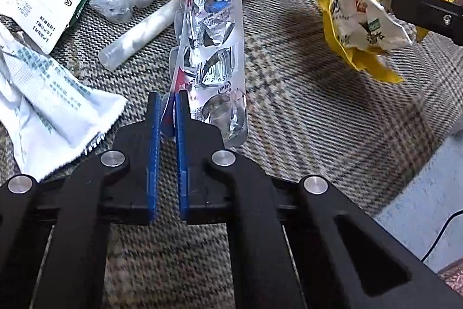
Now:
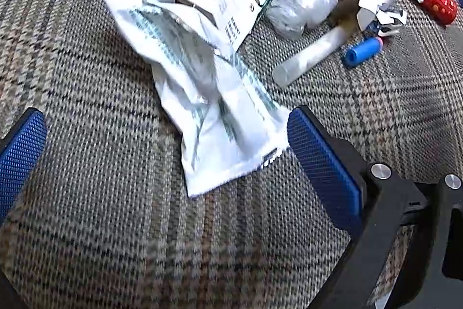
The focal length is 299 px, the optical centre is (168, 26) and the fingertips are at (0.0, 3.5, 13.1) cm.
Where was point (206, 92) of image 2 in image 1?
[16, 89]
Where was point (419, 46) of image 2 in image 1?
out of view
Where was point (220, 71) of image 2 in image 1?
[11, 67]
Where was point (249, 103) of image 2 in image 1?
[58, 92]
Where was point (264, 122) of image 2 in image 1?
[81, 108]
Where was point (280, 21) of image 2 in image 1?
[105, 8]
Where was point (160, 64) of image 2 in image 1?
out of view
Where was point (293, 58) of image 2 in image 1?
[116, 41]
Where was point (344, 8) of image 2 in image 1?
out of view
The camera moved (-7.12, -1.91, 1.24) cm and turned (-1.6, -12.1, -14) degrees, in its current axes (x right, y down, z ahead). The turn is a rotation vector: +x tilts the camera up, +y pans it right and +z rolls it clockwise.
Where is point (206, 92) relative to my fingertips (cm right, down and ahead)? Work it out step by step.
Same point in image 1: (16, 89)
Lens distortion: too large to triangulate
Estimated depth ≈ 14.2 cm
Right of the camera = (x − centre x) × depth ÷ focal length = (206 − 168) × 14.2 ÷ 299 = 1.8 cm
Down from the camera = (y − centre y) × depth ÷ focal length = (92 − 26) × 14.2 ÷ 299 = 3.1 cm
From the fingertips = (right, down, depth) − fingertips = (1.8, 3.1, 14.2) − (0.0, 3.5, 13.1) = (1.8, -0.4, 1.1) cm
Between the fingers? maybe
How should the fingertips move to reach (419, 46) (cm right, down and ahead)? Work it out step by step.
Same point in image 1: out of view, so can't triangulate
Estimated depth ≈ 20.7 cm
Right of the camera ≈ 23.7 cm
Down from the camera ≈ 1.9 cm
From the fingertips = (right, down, depth) − fingertips = (23.7, 1.9, 20.7) − (0.0, 3.5, 13.1) = (23.7, -1.6, 7.6) cm
Between the fingers? no
